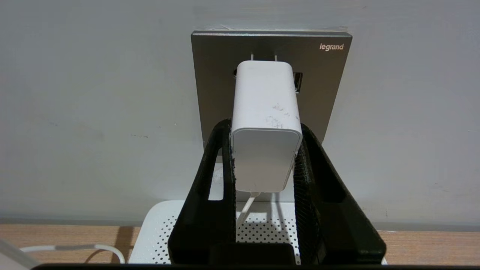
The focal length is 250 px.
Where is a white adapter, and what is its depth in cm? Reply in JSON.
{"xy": [265, 139], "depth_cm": 10.4}
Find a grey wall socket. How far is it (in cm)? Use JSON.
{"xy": [314, 51], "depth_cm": 13.1}
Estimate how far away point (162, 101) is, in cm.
16.2
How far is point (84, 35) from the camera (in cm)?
13.7
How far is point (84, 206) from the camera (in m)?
0.24
